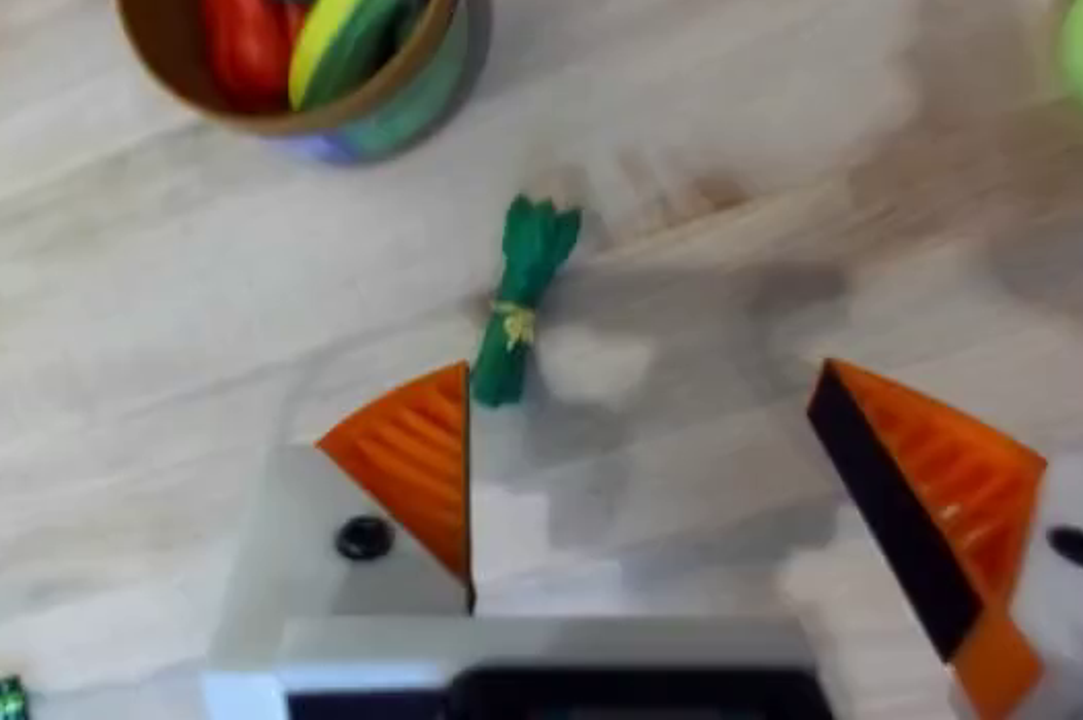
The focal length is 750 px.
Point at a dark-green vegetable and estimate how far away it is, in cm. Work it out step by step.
Pixel: (526, 297)
Edge pixels: (496, 406), (548, 201)
Apparent span = √((548 − 496)² + (406 − 201)²) = 211 px
Real span ≈ 9.5 cm
Depth = focal length × real span / apparent span = 750 × 9.5 / 211 = 33.8 cm
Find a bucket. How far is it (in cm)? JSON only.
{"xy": [328, 120], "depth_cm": 28.7}
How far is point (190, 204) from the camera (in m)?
0.398
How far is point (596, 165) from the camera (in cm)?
35.6
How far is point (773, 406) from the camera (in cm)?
33.9
